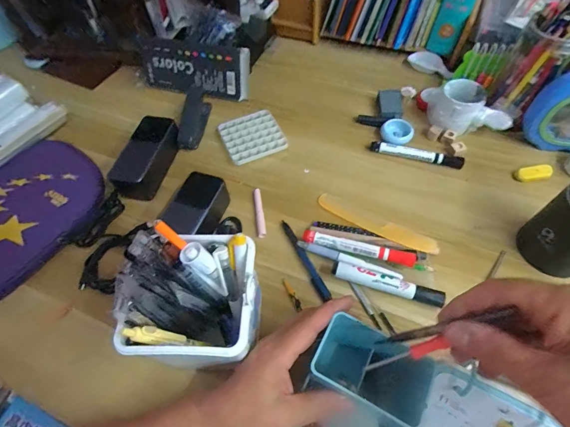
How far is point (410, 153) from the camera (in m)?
0.501
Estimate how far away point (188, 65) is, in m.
0.605
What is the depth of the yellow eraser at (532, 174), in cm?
48.0
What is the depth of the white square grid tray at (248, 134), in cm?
55.2
